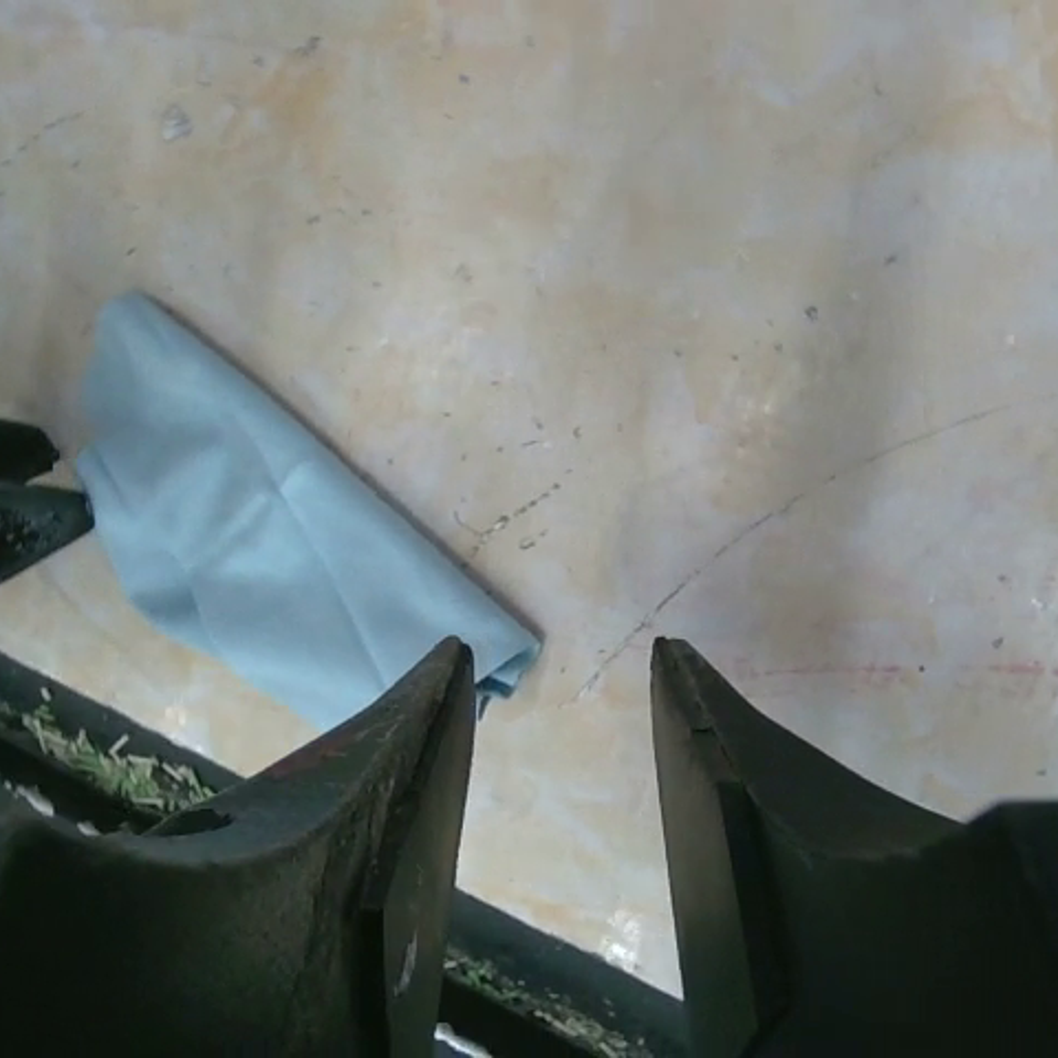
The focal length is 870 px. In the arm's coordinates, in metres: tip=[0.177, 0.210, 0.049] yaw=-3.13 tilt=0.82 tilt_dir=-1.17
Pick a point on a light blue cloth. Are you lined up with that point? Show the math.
Light blue cloth: at (247, 541)
Where the gripper would land if lowered straight down: (642, 605)
Offset right in the picture ≈ -0.105 m
Offset up in the picture ≈ 0.009 m
Picture right, in the arm's axes = (cos(yaw), sin(yaw)) = (cos(-3.13), sin(-3.13)) = (-1.000, -0.012)
Picture up, in the arm's axes = (-sin(yaw), cos(yaw)) = (0.012, -1.000)
Move = offset right × picture right + offset up × picture up = -0.105 × (-1.000, -0.012) + 0.009 × (0.012, -1.000) = (0.105, -0.008) m
New position = tip + move = (0.177, 0.210) + (0.105, -0.008) = (0.282, 0.202) m
Distance to move = √(0.105² + (-0.008)²) = 0.105 m
Lined up (within 0.02 m)? 0.105 ≥ 0.02, so no
